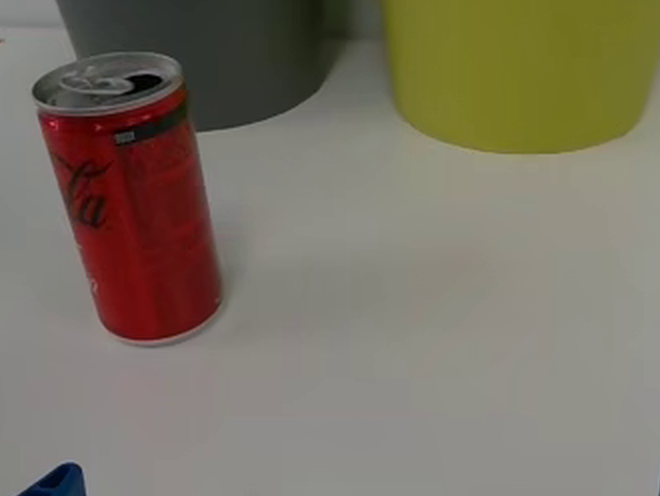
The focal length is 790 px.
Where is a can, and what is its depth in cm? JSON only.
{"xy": [127, 163], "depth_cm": 26.4}
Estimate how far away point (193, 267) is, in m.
0.30
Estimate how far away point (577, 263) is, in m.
0.35
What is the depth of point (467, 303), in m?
0.33
